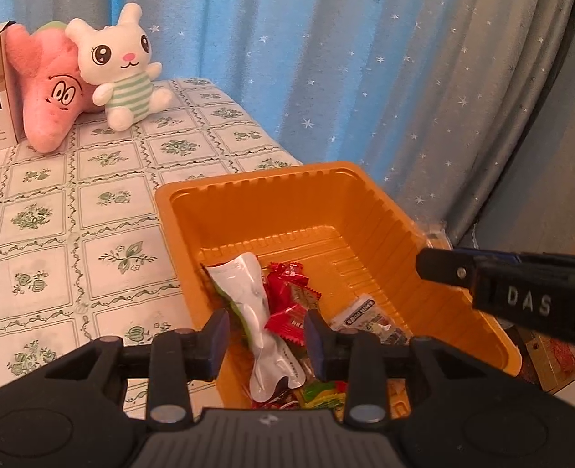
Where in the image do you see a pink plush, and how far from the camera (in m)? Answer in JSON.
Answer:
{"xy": [49, 91], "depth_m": 0.366}

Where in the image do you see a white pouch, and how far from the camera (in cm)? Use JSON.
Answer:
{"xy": [250, 296], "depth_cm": 24.3}

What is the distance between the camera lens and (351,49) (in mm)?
695

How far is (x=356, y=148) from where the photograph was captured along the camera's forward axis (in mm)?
988

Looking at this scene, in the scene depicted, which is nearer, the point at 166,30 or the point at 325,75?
the point at 166,30

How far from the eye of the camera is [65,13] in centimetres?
42.7

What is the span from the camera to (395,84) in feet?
2.796

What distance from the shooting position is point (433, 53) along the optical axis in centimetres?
79.5

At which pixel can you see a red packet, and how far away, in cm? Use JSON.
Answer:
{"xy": [291, 305], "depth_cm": 25.3}

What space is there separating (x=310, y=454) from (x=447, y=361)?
0.051m

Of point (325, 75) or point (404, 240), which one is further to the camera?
point (325, 75)

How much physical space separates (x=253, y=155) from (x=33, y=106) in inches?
12.85

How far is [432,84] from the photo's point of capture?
0.863 metres

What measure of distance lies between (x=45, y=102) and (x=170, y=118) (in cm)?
20.2

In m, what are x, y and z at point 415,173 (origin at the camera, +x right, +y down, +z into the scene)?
(0.419, -0.198, 1.049)

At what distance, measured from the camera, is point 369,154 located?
1.031 metres

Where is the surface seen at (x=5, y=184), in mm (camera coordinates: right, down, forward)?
(-353, -63, 317)

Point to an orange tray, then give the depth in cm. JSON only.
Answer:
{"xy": [259, 178], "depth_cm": 31.0}

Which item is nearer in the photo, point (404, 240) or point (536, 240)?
point (404, 240)

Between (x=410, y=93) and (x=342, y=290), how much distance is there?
790 mm

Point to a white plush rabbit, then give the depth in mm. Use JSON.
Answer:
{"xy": [122, 64], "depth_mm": 387}

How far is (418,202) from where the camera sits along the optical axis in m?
1.106
